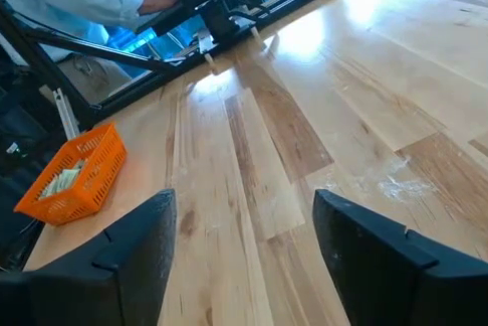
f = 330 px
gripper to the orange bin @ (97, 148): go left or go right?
Left
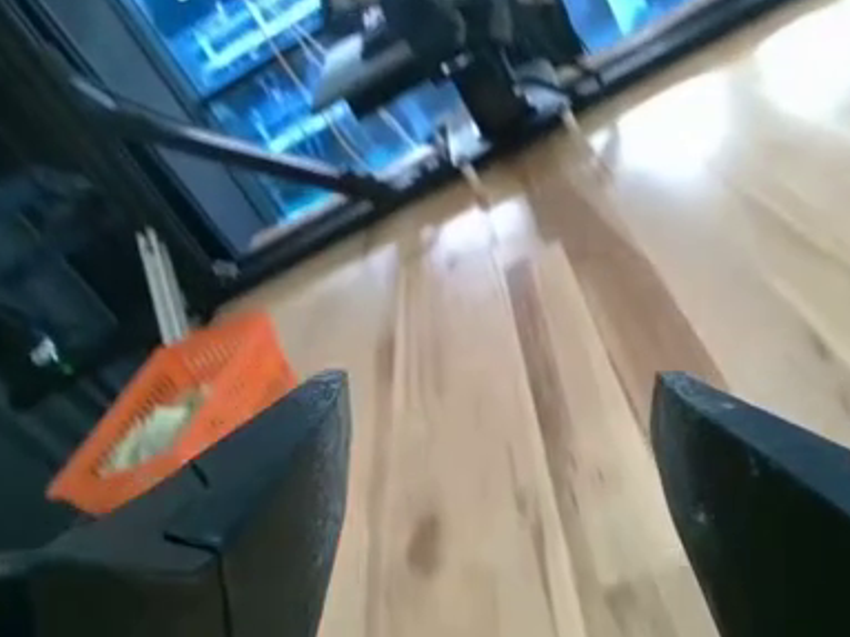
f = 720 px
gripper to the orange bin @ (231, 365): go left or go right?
Left
